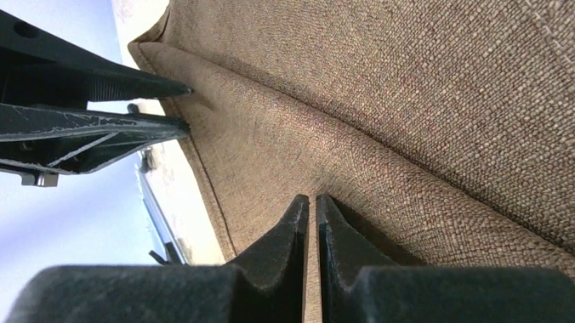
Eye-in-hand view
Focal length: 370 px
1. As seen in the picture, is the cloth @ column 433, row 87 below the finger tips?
no
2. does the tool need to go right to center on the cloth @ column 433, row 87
yes
